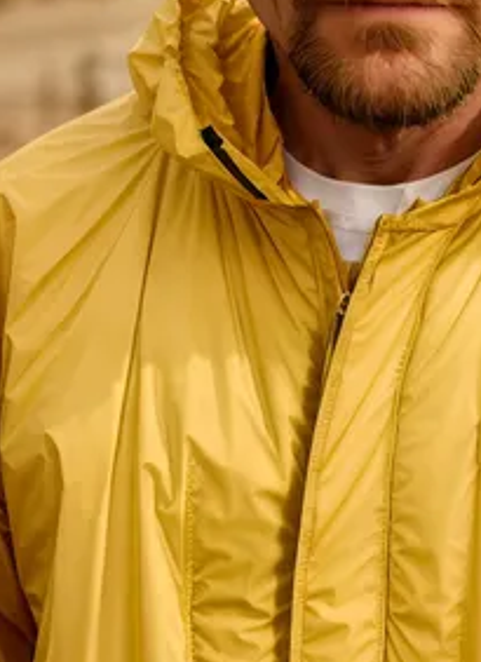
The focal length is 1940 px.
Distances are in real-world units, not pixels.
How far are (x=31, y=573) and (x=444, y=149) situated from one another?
58cm

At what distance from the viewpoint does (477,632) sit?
1.75 m

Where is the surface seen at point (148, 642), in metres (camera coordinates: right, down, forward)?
(-0.08, 0.29, 1.80)

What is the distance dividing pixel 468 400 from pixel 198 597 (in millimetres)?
312

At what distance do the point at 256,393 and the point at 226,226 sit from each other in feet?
0.58

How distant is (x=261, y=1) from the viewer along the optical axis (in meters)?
1.82

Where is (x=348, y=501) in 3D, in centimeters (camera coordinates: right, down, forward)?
(10, 16, 178)

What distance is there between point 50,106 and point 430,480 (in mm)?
17797

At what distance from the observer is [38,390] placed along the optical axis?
1.87 metres

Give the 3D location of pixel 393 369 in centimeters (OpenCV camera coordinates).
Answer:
(14, 4, 181)

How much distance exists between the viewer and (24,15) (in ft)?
92.1

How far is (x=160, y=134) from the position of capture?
1.90 meters

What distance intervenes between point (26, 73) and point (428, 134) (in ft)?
65.9

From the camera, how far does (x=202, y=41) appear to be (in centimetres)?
203

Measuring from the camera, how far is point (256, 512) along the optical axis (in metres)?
1.80

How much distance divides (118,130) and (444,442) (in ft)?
1.69

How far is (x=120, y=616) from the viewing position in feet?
5.96

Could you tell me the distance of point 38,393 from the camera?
1.87 metres
